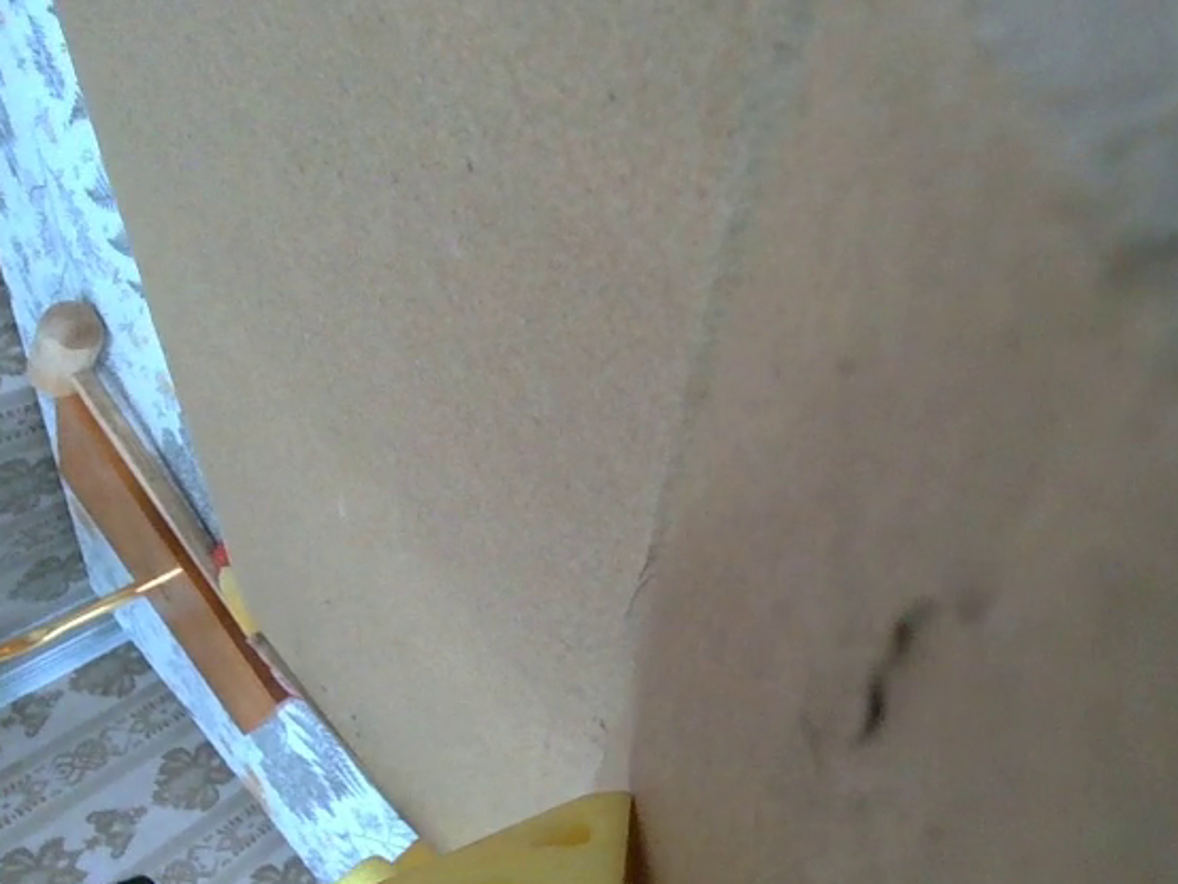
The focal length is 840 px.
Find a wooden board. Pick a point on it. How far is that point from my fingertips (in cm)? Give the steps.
Where the fingertips would meet: at (662, 827), depth ≈ 9.3 cm
Wooden board: at (94, 467), depth ≈ 47.0 cm
Forward = object depth - fingertip depth = 47.0 - 9.3 = 37.7 cm
Right of the fingertips ≈ -31.9 cm
Down from the fingertips ≈ -6.0 cm
Total distance = sqrt(forward^2 + right^2 + down^2) = sqrt(37.7^2 + (-31.9)^2 + (-6.0)^2) = 49.7 cm
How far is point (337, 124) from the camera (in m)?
0.091
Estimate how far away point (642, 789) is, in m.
0.084
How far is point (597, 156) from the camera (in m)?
0.067
